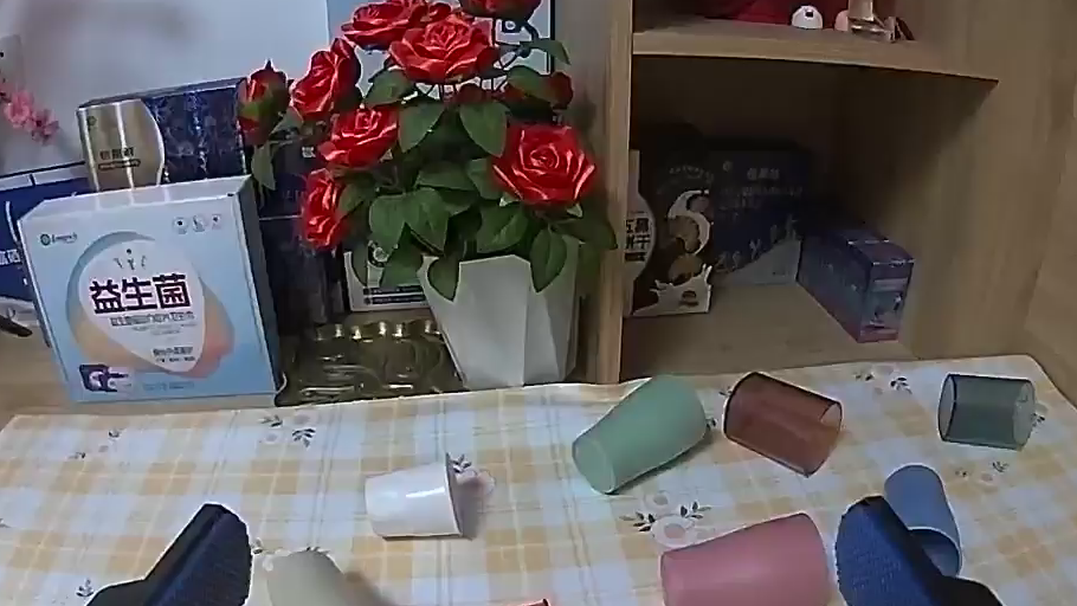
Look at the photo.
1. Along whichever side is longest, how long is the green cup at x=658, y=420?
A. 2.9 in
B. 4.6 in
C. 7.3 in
B
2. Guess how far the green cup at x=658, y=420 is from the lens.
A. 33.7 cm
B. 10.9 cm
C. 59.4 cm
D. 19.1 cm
C
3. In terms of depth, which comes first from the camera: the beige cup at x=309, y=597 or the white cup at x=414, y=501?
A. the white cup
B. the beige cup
B
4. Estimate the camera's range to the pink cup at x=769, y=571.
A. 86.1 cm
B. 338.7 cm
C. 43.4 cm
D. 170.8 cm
C
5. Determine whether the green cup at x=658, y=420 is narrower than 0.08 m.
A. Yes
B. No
A
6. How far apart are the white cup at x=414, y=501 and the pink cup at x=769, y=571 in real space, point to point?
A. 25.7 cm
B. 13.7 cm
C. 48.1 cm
A
